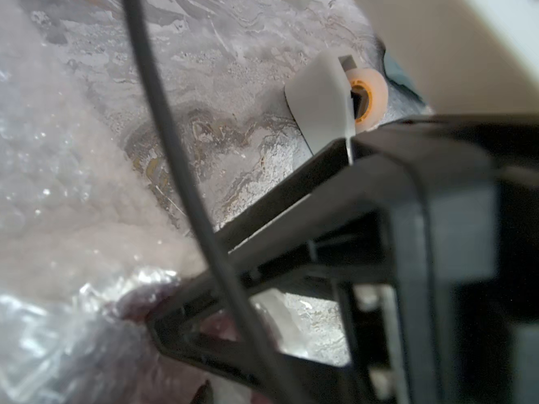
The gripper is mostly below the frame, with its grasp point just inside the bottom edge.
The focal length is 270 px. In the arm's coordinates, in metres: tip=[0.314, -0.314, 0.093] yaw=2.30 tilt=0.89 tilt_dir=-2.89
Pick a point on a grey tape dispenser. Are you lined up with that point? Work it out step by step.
Grey tape dispenser: pixel (323, 100)
Where the gripper would land if lowered straight down: (247, 392)
Offset right in the picture ≈ 0.095 m
Offset up in the picture ≈ 0.190 m
Picture right, in the arm's axes = (cos(yaw), sin(yaw)) = (cos(2.30), sin(2.30)) = (-0.666, 0.746)
Picture up, in the arm's axes = (-sin(yaw), cos(yaw)) = (-0.746, -0.666)
Move = offset right × picture right + offset up × picture up = 0.095 × (-0.666, 0.746) + 0.190 × (-0.746, -0.666) = (-0.205, -0.056) m
Goal = tip + move = (0.314, -0.314) + (-0.205, -0.056) = (0.109, -0.370) m
Distance to move = √((-0.205)² + (-0.056)²) = 0.213 m
Lined up (within 0.02 m)? 0.213 ≥ 0.02, so no
